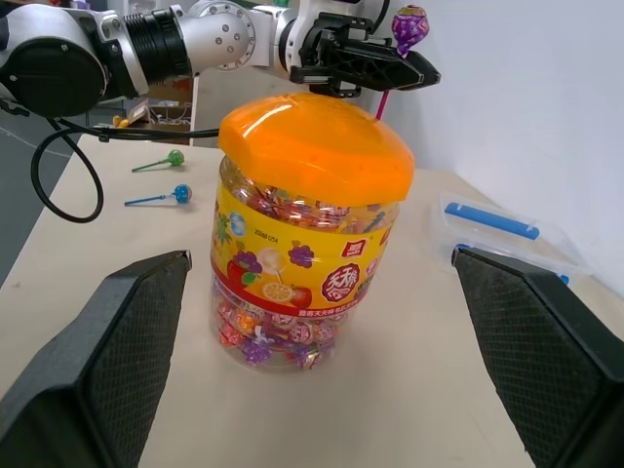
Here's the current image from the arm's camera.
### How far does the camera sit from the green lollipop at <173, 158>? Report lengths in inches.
Approximately 23 inches.

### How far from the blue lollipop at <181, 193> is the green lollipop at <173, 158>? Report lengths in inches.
Approximately 4 inches.

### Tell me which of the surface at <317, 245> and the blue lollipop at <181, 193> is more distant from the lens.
My answer is the blue lollipop at <181, 193>.

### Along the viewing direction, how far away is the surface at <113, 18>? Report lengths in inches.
It's roughly 11 inches from the lens.

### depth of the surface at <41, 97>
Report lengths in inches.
The surface at <41, 97> sits about 11 inches away.

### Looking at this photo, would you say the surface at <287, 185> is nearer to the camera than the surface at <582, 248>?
yes

